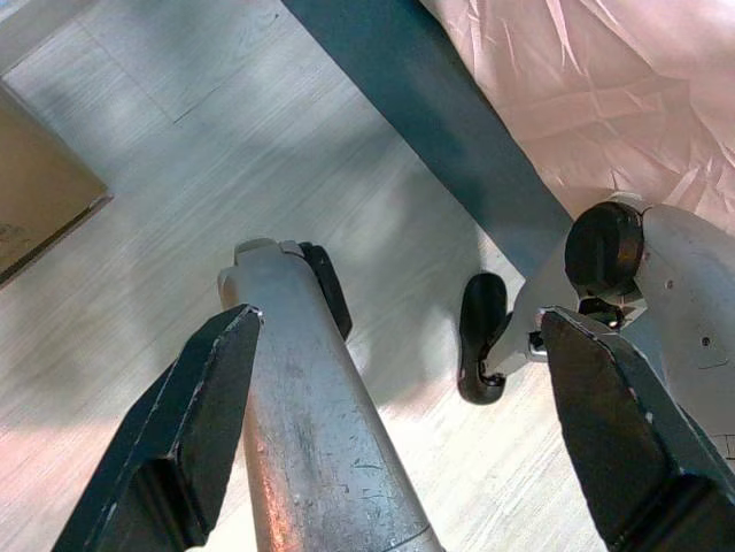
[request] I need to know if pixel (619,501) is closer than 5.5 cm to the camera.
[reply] No.
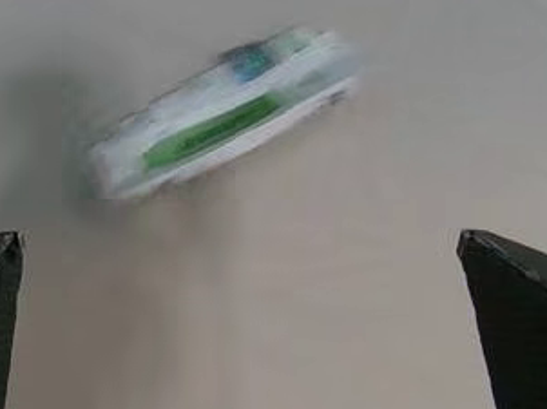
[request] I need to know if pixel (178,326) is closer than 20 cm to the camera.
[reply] No.
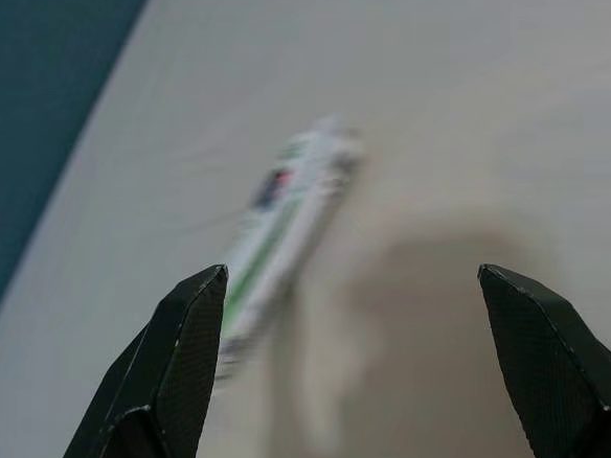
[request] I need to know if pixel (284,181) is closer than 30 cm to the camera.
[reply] Yes.
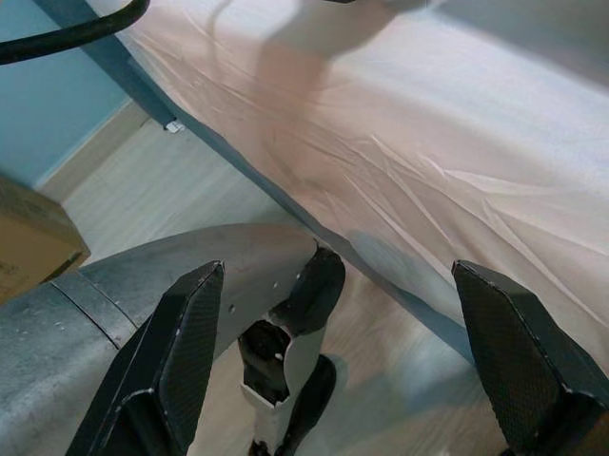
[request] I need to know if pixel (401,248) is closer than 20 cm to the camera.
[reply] No.
